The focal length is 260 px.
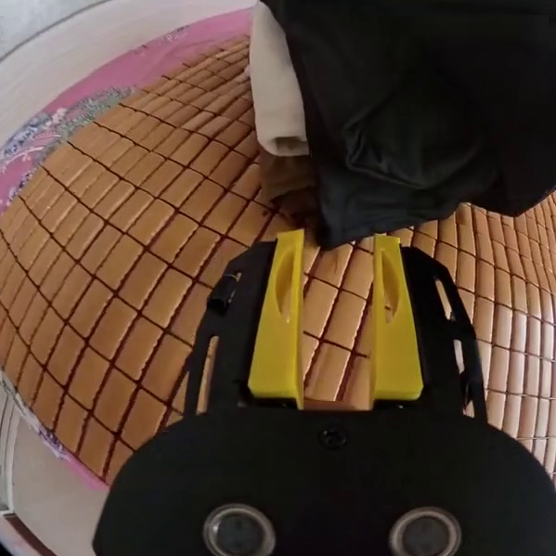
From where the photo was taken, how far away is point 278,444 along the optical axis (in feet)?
0.17

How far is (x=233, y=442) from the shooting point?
0.178 ft

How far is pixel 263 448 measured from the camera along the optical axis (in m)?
0.05

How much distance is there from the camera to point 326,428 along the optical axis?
2.09 inches

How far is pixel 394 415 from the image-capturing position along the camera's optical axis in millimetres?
52

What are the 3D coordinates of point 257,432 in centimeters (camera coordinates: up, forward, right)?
(-3.4, 5.5, -0.6)

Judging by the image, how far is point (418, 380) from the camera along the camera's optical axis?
62 millimetres

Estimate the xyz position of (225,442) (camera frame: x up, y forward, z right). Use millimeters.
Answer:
(-37, 54, -14)

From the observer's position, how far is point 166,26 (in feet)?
1.30

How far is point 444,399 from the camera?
0.06 meters

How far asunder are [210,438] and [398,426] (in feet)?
0.14

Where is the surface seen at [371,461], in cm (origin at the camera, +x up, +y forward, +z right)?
(-3.9, 4.6, 1.7)

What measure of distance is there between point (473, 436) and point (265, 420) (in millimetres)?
47

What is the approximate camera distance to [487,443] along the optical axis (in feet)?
0.13
